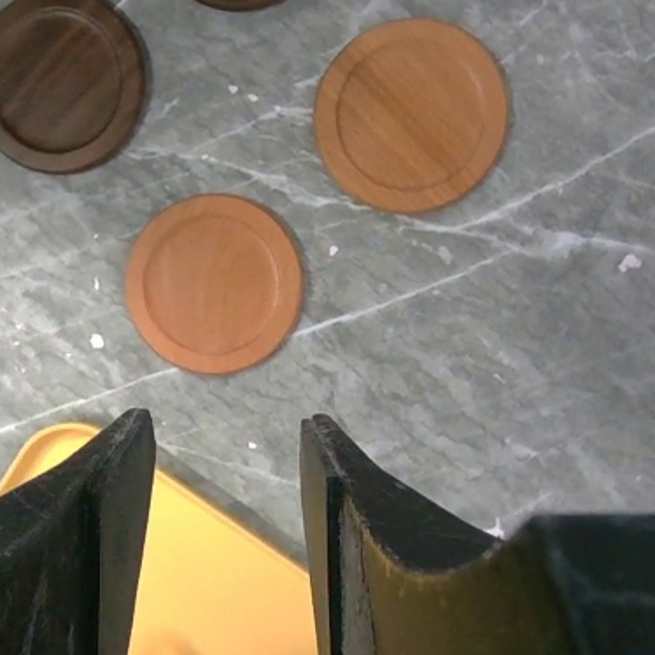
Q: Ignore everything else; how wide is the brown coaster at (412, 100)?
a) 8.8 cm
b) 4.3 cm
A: a
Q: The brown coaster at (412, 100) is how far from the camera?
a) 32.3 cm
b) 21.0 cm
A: a
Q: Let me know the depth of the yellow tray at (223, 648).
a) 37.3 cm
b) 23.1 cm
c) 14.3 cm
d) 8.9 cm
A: a
